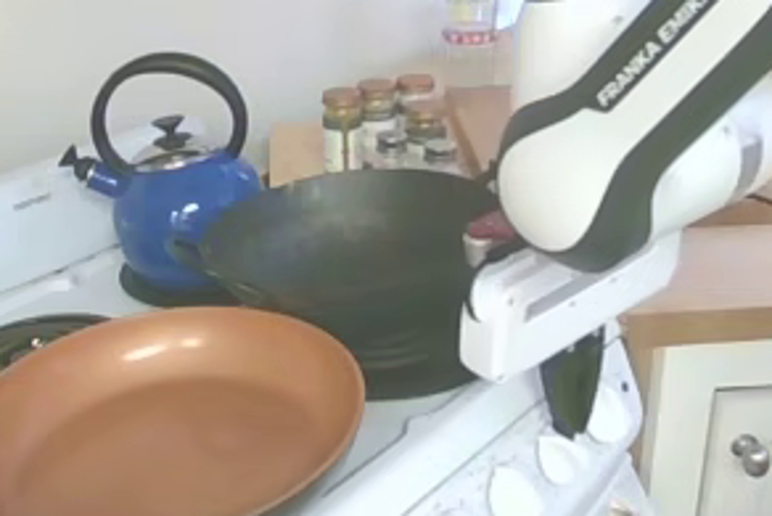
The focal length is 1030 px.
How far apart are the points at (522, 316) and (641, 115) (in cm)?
22.8
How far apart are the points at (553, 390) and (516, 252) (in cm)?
14.8
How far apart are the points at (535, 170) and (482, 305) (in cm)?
15.9
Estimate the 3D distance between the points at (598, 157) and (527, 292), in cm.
18.3
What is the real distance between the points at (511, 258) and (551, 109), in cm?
16.9
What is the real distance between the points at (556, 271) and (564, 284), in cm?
2.0
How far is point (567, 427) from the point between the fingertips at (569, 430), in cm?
1.4
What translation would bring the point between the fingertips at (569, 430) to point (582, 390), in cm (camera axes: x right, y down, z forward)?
0.3, -3.5, -2.5
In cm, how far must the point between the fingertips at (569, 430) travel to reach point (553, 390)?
4.6
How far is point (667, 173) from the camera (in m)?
0.522
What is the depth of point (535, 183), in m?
0.554
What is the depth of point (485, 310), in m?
0.685
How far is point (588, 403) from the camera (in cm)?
78.3
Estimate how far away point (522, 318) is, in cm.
69.3
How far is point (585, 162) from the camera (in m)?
0.530
